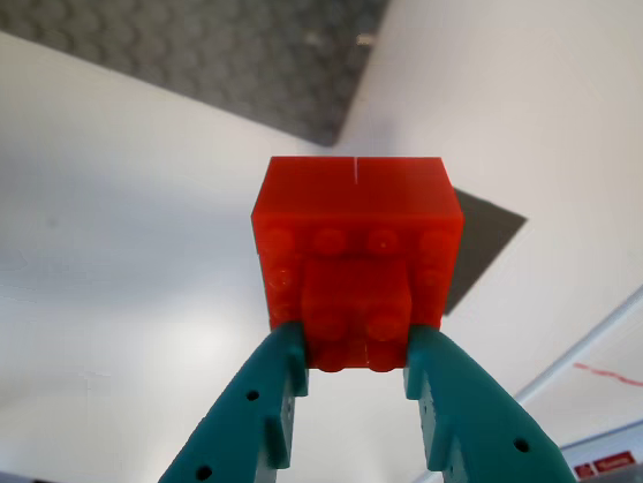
What's the extra depth of the point at (335, 387) beyond the point at (314, 55)?
[A] 3.8 inches [B] 5.9 inches
Answer:
A
how far between the point at (504, 69) and the point at (314, 55)
[A] 5.3 inches [B] 2.0 inches [C] 3.3 inches
Answer:
B
The point at (9, 406) farther than the point at (504, 69) by?
[A] 7.2 inches [B] 4.5 inches
Answer:
B
what is distance between the point at (335, 387) and the point at (217, 141)
[A] 3.2 inches [B] 1.9 inches [C] 5.3 inches [D] 8.8 inches
Answer:
C
Does the point at (217, 141) or the point at (172, 415) sit farther from the camera?
[A] the point at (172, 415) [B] the point at (217, 141)
Answer:
A
